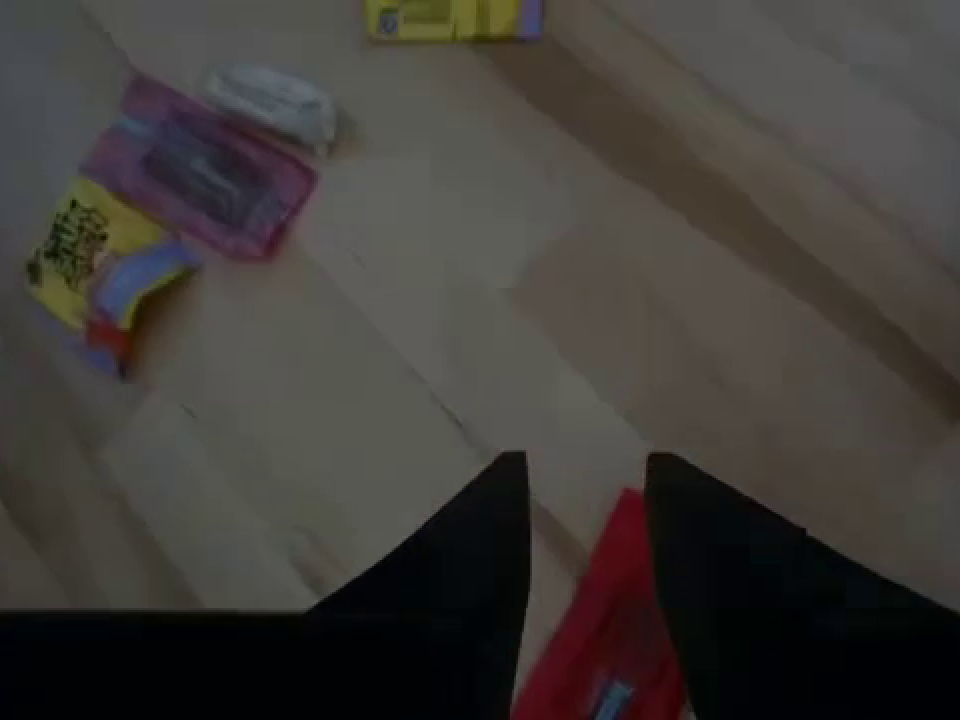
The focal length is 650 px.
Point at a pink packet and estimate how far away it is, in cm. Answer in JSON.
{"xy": [209, 179], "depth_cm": 29.2}
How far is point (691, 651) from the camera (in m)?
0.084
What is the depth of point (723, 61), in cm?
25.5
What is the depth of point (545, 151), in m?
0.265
